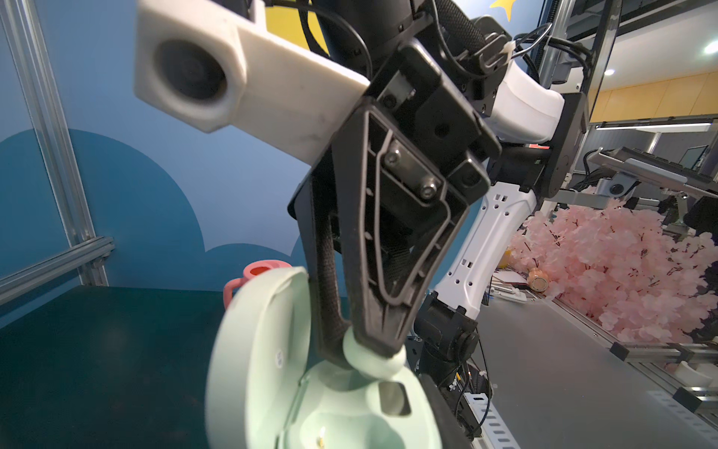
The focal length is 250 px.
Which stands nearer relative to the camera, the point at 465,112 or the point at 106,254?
the point at 465,112

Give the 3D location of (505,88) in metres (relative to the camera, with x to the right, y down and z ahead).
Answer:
(0.163, -0.157, 0.270)

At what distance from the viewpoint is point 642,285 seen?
2.082 ft

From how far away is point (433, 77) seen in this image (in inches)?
3.81

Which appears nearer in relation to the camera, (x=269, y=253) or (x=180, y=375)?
(x=180, y=375)

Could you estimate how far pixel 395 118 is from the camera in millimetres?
104

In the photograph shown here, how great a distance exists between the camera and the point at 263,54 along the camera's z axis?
87 millimetres

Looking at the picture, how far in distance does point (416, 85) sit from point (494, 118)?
9.45 inches

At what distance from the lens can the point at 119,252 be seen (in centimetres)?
56.5

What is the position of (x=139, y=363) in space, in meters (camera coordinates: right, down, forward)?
(-0.339, 0.175, 0.396)

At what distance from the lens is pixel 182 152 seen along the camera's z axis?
20.30 inches

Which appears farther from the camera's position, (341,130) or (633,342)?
(633,342)

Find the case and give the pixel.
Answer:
(349, 412)

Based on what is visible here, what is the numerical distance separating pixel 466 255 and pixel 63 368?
0.622 metres

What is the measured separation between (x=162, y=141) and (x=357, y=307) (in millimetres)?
611

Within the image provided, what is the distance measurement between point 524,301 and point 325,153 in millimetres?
841

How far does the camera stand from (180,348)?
0.433 metres

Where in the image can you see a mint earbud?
(370,361)

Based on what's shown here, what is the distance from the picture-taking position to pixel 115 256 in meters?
0.568
